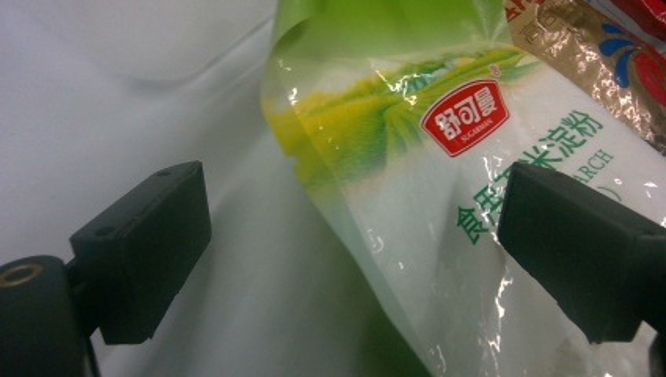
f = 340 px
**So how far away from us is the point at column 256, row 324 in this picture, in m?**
around 0.096 meters

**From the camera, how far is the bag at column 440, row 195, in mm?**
around 105 millimeters

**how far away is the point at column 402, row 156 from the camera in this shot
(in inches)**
around 4.2 inches

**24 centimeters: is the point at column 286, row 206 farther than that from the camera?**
no

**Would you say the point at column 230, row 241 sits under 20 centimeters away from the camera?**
yes

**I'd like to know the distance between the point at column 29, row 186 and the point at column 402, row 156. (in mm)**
around 108 millimeters

